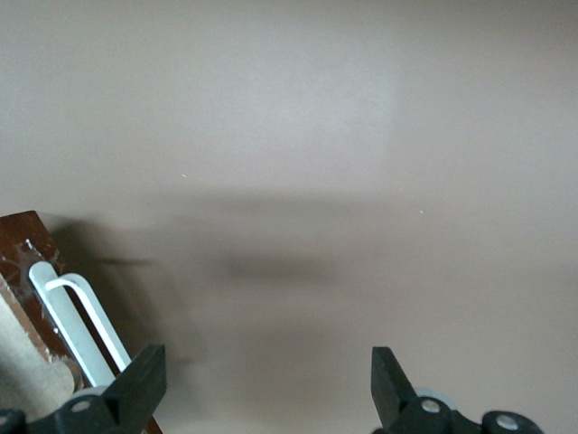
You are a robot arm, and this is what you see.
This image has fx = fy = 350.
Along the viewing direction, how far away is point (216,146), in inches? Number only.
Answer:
18.7
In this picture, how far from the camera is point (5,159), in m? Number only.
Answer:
0.478
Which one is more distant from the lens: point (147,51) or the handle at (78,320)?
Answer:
point (147,51)
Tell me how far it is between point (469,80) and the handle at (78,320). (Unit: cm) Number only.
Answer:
54.8
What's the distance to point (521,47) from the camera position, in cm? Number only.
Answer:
44.5
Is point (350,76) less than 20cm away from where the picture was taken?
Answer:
No.
